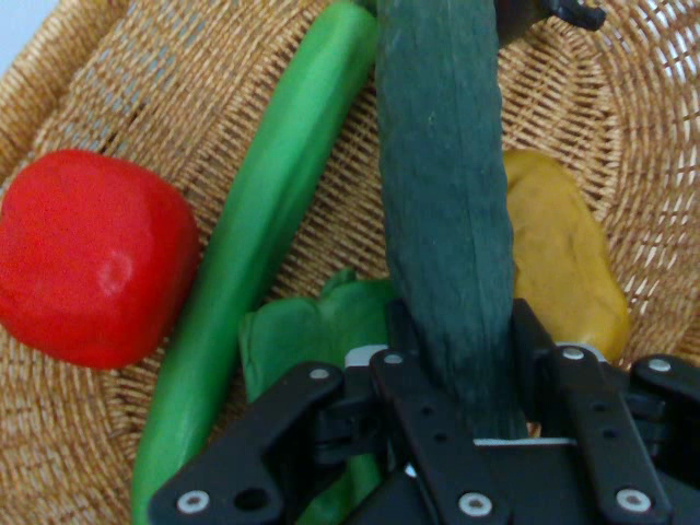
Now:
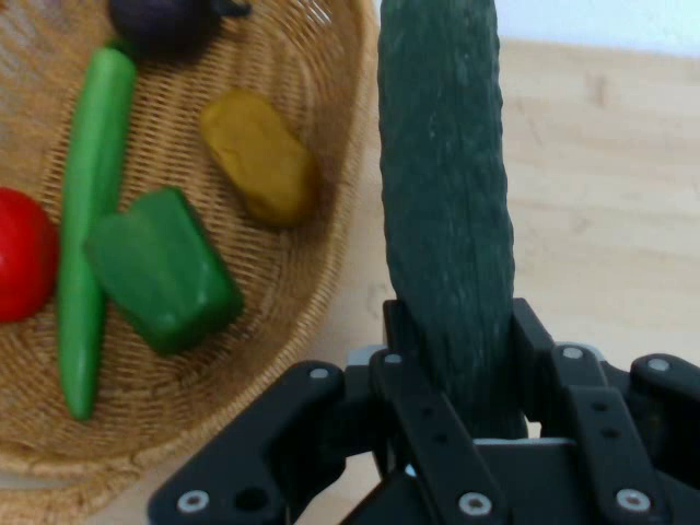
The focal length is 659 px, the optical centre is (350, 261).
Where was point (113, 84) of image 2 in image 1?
[347, 64]
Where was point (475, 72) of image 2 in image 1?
moved
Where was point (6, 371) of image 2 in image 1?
[62, 421]
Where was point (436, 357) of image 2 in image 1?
moved
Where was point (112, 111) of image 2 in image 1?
[333, 103]
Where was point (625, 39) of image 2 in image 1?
out of view
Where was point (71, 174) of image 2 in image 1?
[249, 180]
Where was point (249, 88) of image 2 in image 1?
[525, 131]
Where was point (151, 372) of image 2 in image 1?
hidden
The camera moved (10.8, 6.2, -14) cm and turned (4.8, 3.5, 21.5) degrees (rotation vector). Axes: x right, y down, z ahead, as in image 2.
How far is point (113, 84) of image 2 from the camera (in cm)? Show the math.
Same point in image 1: (347, 64)
Lens distortion: small
Without the rotation = (347, 64) rotated by (-4.8, -3.5, -21.5) degrees = (247, 143)
Shift in x = 247 - 113 = 134 px
Pixels from centre = 247 - 350 = -103 px
Depth = (focal length * move right - pixels from centre * move ahead) / shift = (659 * 10.8 - (-103) * (-14)) / 134 = (7117.2 - 1442) / 134 = 5675.2 / 134 = 42.4 cm
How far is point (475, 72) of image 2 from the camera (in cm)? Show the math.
Same point in image 1: it moved, so can't triangulate
Depth: about 17.8 cm
